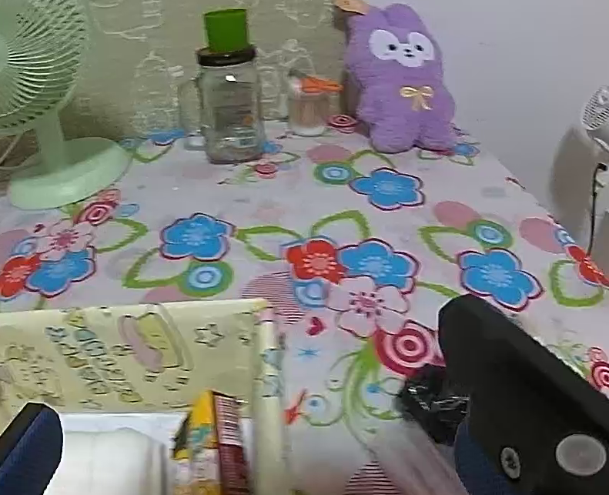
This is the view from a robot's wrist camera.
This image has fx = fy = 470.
Check whether the distance from the camera to the pale yellow fabric box at (127,350) exceeds 0.4 metres.
Answer:
No.
Let me know the depth of the green lid at (226,31).
Answer:
About 0.493 metres.
what's the real distance the flowered table at (250,212) to the snack packet at (216,465)
Answer:
About 0.314 metres.
For this image, determine the depth of the flowered table at (250,212).
Answer:
About 0.484 metres.
Camera distance of the snack packet at (216,465)?
Answer:
About 0.201 metres.
does the folded white cloth at (104,489) sit further than 0.3 metres away from the lens
Answer:
No.
what is distance between the point at (432,110) and the green lid at (226,31)
Answer:
About 0.273 metres.
